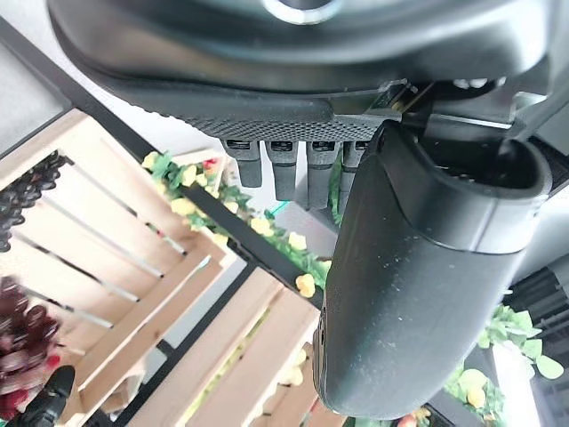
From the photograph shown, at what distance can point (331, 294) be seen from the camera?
8.5 centimetres

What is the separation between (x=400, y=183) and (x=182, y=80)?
47 millimetres

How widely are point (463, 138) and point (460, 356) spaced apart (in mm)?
51

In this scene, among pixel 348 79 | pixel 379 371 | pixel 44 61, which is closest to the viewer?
pixel 348 79

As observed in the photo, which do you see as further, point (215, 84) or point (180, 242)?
point (180, 242)

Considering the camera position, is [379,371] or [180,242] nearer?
[379,371]

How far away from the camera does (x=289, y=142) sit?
127mm

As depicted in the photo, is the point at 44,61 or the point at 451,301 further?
the point at 44,61

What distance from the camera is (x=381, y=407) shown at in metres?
0.08

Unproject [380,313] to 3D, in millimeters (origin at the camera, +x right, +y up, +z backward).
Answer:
(19, -21, -64)

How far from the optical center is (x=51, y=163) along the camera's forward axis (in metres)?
0.48

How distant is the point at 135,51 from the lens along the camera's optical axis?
0.05 metres

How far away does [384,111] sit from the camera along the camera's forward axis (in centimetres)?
6.4

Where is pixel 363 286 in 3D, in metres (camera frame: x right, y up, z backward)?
(0.016, -0.015, -0.066)

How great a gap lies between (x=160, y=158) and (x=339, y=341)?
1.684ft

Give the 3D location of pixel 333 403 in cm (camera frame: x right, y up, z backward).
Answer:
(1.2, -5.8, -8.7)

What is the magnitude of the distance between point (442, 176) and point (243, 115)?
0.04 m

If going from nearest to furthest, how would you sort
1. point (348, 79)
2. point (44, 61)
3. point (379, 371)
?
point (348, 79)
point (379, 371)
point (44, 61)

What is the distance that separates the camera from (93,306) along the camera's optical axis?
0.65 metres

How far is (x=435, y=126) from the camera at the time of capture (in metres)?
0.06

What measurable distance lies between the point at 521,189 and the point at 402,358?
0.05m

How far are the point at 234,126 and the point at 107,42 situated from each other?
0.04m

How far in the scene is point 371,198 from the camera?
0.06m
